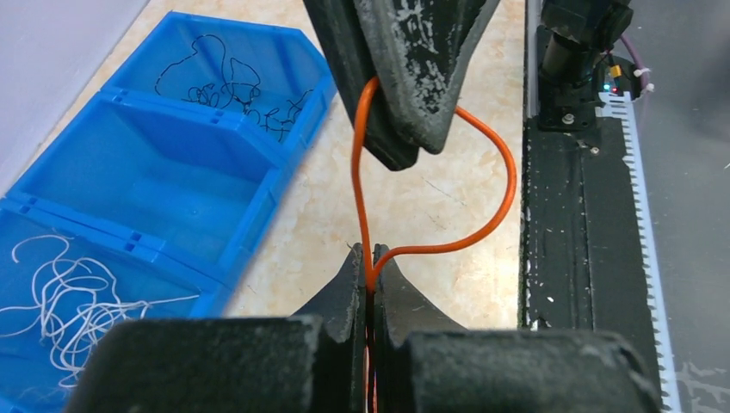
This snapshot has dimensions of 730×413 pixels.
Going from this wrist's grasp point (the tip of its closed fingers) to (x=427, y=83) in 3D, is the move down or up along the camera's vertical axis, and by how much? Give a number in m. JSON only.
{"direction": "up", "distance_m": 0.043}

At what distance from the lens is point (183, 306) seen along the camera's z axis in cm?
41.6

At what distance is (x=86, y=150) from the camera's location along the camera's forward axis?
1.420ft

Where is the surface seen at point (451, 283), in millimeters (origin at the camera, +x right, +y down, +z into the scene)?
(87, 83, 401)

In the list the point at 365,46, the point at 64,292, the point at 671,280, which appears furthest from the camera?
the point at 64,292

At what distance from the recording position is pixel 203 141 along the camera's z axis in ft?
1.436

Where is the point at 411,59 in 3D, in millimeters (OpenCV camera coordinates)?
(7, -27, 68)

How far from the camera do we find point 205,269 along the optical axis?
359 millimetres

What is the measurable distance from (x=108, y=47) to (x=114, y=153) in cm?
34.2

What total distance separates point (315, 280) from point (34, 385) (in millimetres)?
272

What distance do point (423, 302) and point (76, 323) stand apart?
18.55 inches

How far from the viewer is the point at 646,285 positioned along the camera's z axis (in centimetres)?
37.1

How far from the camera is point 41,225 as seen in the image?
0.402m

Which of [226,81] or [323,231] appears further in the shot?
[226,81]

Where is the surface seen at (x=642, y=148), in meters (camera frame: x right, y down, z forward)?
(0.330, -0.071, 0.447)

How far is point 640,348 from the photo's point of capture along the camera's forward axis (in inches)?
13.59

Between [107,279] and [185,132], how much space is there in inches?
7.86

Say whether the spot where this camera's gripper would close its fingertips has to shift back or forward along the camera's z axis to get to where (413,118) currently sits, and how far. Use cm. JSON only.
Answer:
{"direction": "back", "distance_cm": 8.2}

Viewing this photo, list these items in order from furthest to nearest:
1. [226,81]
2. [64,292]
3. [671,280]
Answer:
[226,81] > [64,292] > [671,280]

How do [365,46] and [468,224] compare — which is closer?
[365,46]

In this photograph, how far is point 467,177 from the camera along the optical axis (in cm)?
46.0

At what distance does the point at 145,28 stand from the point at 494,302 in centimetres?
76.1

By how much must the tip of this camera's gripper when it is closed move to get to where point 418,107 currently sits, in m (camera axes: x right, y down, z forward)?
(0.009, -0.037, -0.082)

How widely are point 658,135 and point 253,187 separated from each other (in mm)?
513

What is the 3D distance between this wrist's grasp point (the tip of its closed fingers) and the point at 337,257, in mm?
285

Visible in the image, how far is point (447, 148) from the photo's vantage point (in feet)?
1.589
